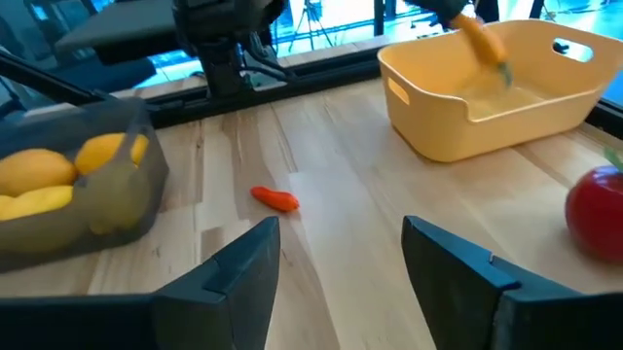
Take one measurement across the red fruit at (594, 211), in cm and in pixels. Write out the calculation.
True size ≈ 5.5 cm
Endpoints: (594, 169), (594, 254)
Size in pixels = 254 − 169 = 85 px
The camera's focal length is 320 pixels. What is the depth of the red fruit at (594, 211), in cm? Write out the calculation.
Distance from the camera = focal length × true size / size in pixels = 320 × 5.5 / 85 = 20.7 cm
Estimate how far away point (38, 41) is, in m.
2.09
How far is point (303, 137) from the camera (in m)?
0.38
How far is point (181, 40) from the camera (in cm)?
38.5
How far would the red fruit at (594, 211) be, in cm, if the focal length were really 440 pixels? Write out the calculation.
Distance from the camera = focal length × true size / size in pixels = 440 × 5.5 / 85 = 28.5 cm
